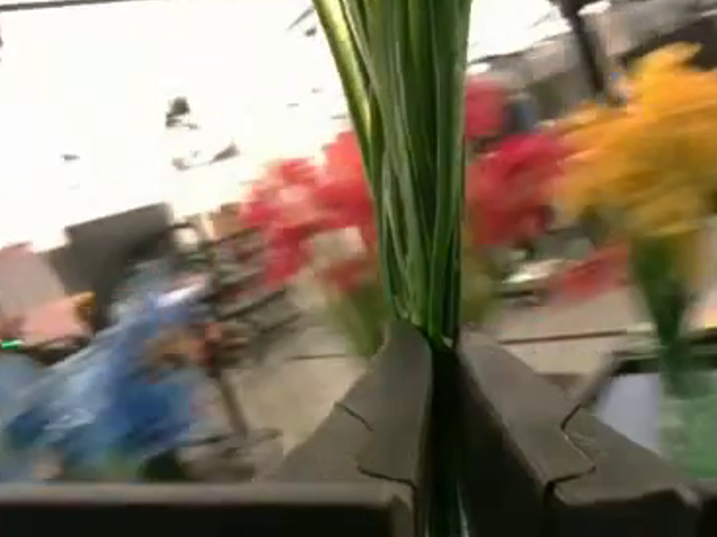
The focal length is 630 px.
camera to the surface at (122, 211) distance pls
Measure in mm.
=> 3307 mm
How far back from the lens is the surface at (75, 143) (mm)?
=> 3349 mm
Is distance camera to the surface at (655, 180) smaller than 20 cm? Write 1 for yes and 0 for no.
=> 0
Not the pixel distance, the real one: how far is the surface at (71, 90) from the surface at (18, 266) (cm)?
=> 94.6 cm
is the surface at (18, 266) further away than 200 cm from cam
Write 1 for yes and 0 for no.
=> 1
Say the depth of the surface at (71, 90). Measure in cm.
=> 331.4 cm
